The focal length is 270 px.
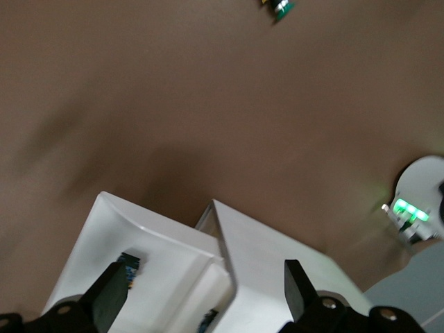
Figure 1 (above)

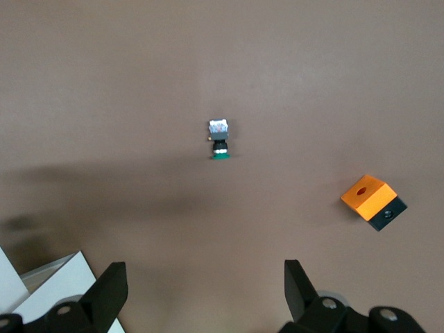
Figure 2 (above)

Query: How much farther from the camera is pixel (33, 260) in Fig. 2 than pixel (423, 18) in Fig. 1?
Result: 3.4 inches
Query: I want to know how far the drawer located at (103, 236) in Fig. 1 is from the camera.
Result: approx. 16.4 inches
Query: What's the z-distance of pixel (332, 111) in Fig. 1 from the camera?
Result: approx. 22.4 inches
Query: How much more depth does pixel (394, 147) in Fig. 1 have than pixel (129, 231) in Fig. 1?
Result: approx. 7.7 inches
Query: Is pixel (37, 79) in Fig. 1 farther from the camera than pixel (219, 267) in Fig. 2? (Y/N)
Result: N
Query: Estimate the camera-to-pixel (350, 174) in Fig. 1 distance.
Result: approx. 24.6 inches
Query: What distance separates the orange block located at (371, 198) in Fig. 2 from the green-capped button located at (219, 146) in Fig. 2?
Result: approx. 11.7 inches
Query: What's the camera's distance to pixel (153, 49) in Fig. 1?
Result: approx. 19.0 inches
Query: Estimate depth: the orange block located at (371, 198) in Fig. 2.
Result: approx. 19.3 inches
